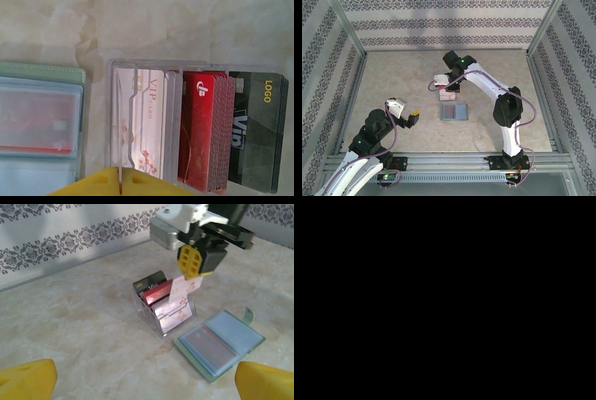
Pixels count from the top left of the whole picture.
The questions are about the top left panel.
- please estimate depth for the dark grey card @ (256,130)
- 17.4 centimetres
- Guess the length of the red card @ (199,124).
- 8.7 centimetres
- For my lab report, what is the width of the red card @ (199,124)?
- 3.5 centimetres
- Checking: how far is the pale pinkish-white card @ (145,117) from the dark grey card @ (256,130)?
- 8.1 centimetres
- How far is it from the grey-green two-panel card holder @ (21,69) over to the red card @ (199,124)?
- 15.1 centimetres
